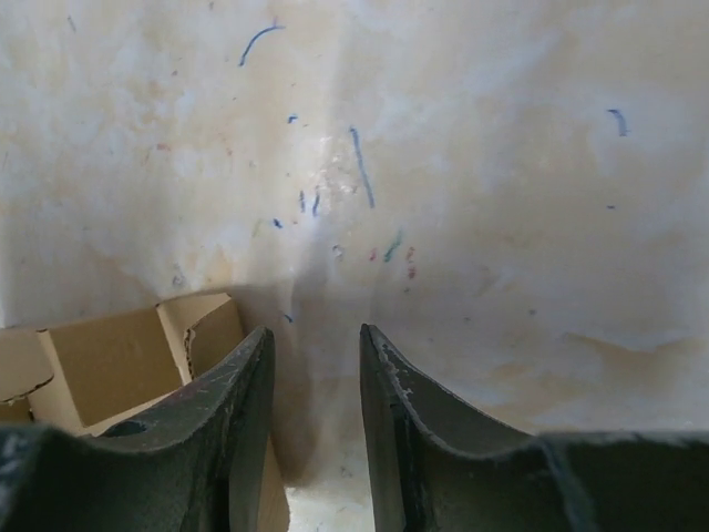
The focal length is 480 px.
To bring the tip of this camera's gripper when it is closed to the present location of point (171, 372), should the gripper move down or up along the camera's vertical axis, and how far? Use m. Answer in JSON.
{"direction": "down", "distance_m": 0.021}

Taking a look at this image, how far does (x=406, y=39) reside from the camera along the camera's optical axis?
12.8 centimetres

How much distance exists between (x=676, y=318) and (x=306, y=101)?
0.114 m

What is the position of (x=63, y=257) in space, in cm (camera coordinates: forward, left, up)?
(24.3, 15.3, 0.4)

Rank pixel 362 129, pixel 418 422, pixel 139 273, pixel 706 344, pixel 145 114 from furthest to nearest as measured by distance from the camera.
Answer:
1. pixel 139 273
2. pixel 145 114
3. pixel 362 129
4. pixel 706 344
5. pixel 418 422

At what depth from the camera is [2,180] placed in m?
0.258

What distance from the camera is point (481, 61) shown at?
12.0 cm

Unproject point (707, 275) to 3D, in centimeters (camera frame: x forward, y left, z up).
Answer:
(10.7, -7.7, -0.2)

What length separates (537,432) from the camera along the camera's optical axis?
0.135 metres

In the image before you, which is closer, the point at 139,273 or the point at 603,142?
the point at 603,142

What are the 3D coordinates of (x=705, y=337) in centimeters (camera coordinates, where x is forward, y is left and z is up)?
(11.0, -7.8, -1.6)

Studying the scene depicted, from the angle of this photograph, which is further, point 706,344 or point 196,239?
point 196,239

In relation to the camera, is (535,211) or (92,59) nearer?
(535,211)

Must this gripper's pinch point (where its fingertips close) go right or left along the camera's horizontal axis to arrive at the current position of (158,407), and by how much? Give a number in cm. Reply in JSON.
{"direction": "left", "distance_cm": 2.3}

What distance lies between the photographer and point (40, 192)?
0.240m

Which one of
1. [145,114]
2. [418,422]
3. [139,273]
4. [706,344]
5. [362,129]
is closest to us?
[418,422]

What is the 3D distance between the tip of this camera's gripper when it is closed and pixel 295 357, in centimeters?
3.1

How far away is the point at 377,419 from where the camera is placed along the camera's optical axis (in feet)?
0.337

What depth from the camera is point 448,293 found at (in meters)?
0.139

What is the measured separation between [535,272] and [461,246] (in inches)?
0.80

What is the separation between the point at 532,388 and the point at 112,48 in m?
0.197

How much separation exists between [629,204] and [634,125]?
0.017 metres

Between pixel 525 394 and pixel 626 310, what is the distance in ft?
0.114

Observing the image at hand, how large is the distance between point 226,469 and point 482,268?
85 mm

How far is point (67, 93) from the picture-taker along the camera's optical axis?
0.209 metres

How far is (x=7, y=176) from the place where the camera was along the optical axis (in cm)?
25.5

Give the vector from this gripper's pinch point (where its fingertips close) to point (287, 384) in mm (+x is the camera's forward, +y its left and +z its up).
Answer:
(32, 14, -23)
